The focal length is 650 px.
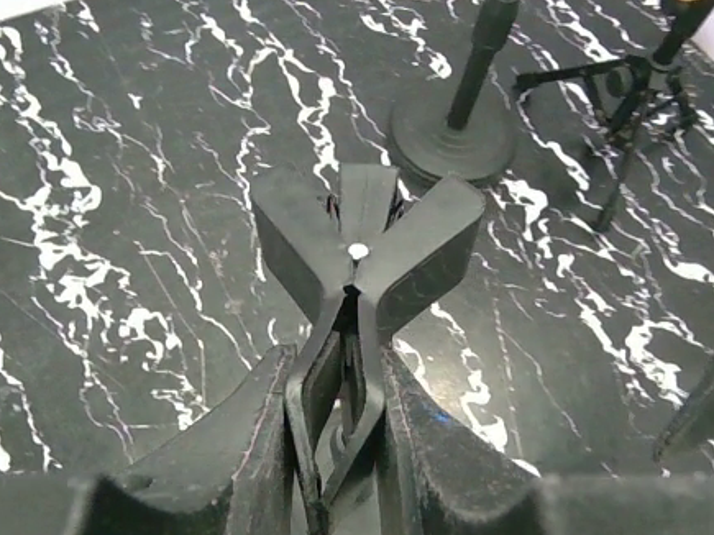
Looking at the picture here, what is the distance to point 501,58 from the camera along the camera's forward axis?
595mm

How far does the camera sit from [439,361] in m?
0.46

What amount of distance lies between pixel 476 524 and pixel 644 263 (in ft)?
1.70

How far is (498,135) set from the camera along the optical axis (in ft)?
1.75

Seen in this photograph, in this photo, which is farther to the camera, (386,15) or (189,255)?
(386,15)

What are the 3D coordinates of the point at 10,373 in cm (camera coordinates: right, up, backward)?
(-23.1, -7.1, -42.0)

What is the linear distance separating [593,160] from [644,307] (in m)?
0.14

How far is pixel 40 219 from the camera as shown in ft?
1.55

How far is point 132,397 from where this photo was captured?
1.385 feet

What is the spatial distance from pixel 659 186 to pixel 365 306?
0.50m

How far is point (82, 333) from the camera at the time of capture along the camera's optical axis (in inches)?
17.25

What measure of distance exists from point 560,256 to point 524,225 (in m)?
0.04

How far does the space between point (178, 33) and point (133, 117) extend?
9.8 centimetres

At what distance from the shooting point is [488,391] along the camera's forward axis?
0.45 m

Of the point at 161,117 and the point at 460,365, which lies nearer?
the point at 460,365

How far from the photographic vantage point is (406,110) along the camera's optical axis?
0.54 meters

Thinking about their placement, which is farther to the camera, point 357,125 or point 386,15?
point 386,15

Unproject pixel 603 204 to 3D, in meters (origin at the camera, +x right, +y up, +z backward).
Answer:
(0.203, 0.052, -0.534)

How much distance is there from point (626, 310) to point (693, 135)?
0.652 feet

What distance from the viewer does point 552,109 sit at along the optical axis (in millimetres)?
574

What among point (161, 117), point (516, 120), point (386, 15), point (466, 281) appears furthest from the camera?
point (386, 15)

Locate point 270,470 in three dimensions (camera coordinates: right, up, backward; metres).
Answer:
(-0.011, -0.025, -0.078)

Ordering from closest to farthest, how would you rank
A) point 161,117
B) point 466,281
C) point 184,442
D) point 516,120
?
point 184,442
point 466,281
point 161,117
point 516,120
